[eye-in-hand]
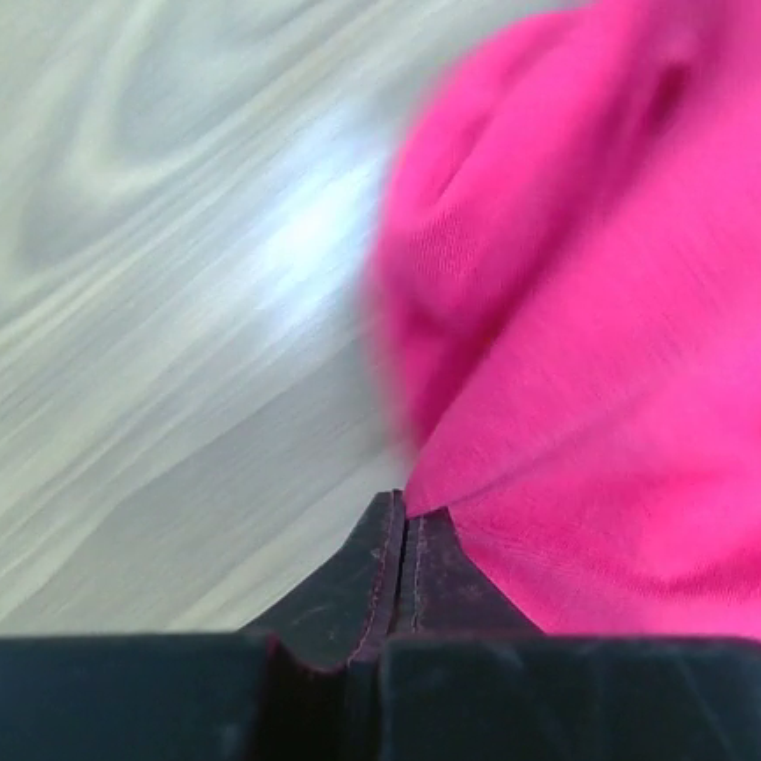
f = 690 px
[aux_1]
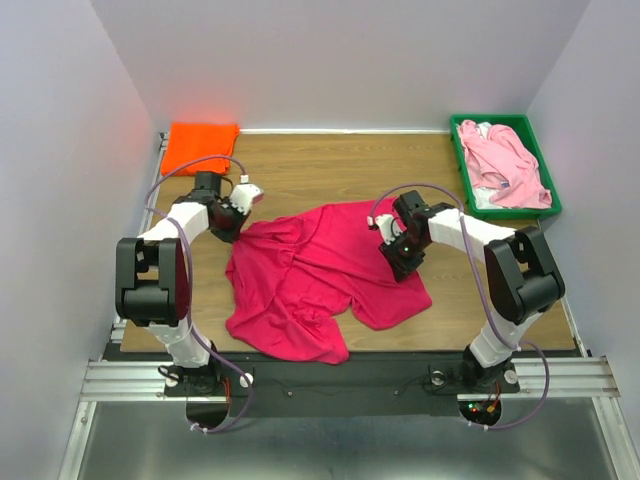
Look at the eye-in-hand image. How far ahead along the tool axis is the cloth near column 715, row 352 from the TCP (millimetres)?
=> 23
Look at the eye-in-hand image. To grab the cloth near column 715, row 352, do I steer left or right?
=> right
